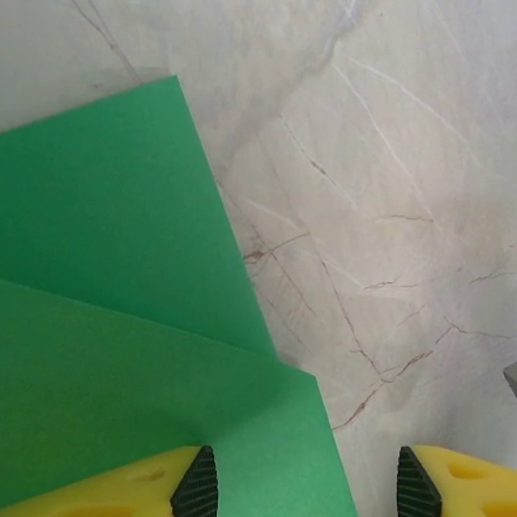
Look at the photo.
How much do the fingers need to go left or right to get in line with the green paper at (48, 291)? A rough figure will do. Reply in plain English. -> Measured left/right from the fingertips, the green paper at (48, 291) sits 4 cm left.
